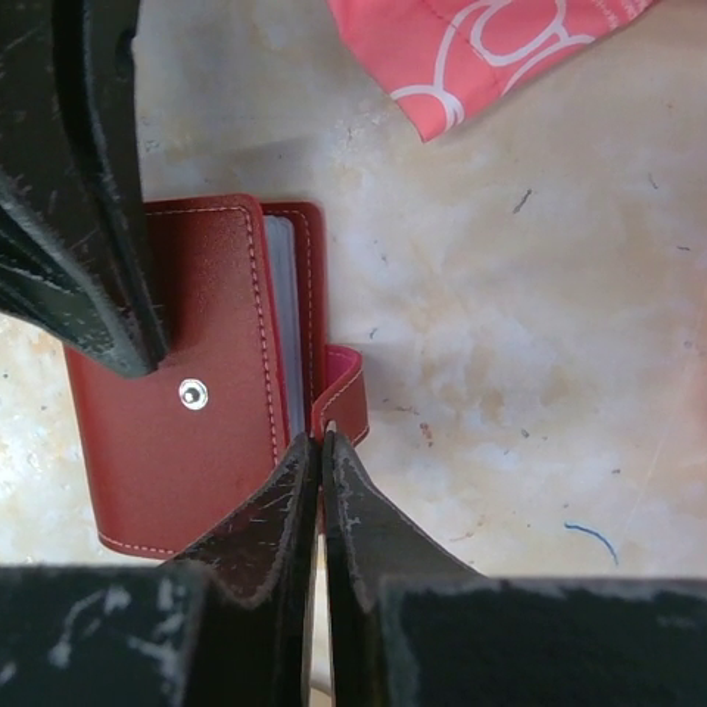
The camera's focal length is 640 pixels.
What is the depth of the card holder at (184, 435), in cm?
18.5
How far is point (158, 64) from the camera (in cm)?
17.5
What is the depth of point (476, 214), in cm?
17.3
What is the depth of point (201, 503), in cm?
18.2
